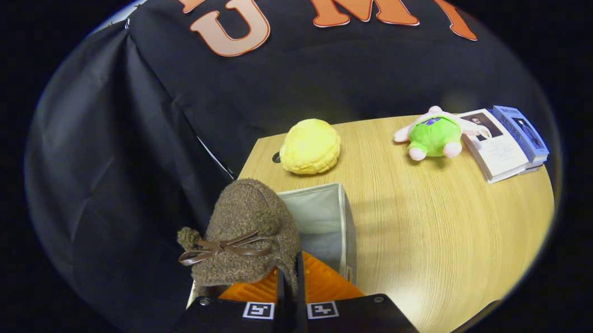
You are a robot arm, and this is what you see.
Operator: How far is the point at <194, 113> from where the picture was taken in cm?
Robot: 73.8 centimetres
Operator: How far is the point at <389, 246> from where the picture was taken in cm?
Robot: 27.3 centimetres
Operator: How far is the point at <292, 162> from where the picture was taken in cm?
Robot: 42.6 centimetres
Operator: How far is the point at <343, 45> from where the picture was taken in cm?
Robot: 43.2 centimetres
